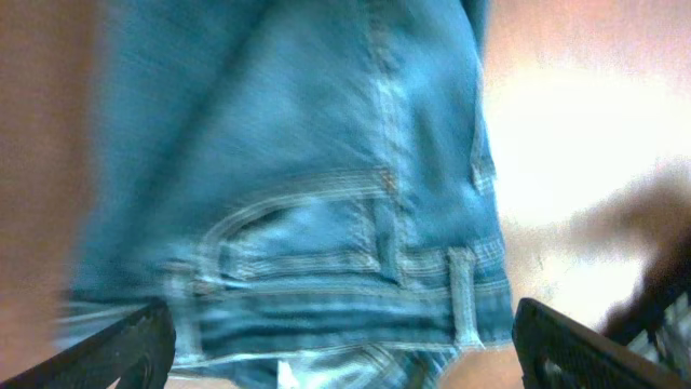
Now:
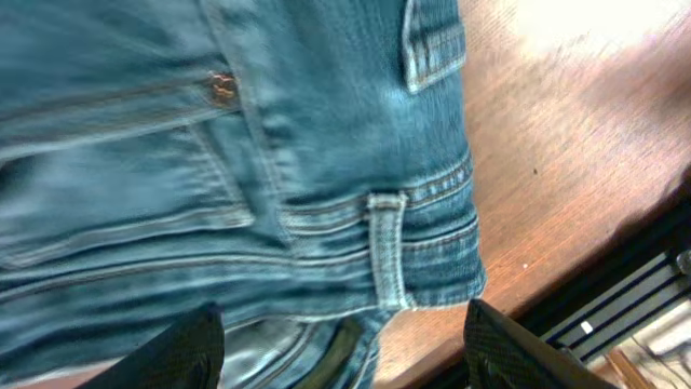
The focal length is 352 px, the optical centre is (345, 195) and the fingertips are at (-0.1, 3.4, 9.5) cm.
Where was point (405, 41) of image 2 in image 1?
[472, 164]
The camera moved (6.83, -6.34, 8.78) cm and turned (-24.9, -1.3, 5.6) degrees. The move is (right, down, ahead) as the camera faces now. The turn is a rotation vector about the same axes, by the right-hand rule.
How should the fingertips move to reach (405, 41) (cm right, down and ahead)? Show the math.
Match in image 1: (472, 164)
Lens distortion: small
Without the rotation = (472, 164) rotated by (24.9, 1.3, -5.6) degrees = (490, -25)
Parallax in x = 490 − 405 = 85 px
Pixels from centre = 490 − 345 = 145 px
Depth = (focal length × move right − pixels from centre × move ahead) / parallax = (352 × 6.83 − 145 × 8.78) / 85 = (2404.16 − 1273.1) / 85 = 1131.06 / 85 = 13.3 cm
Right of the camera = (x − centre x) × depth / focal length = (405 − 345) × 13.3 / 352 = 2.3 cm
Down from the camera = (y − centre y) × depth / focal length = (41 − 195) × 13.3 / 352 = -5.8 cm
From the fingertips = (right, down, depth) − fingertips = (2.3, -5.8, 13.3) − (-0.1, 3.4, 9.5) = (2.4, -9.2, 3.8) cm
Between the fingers? no
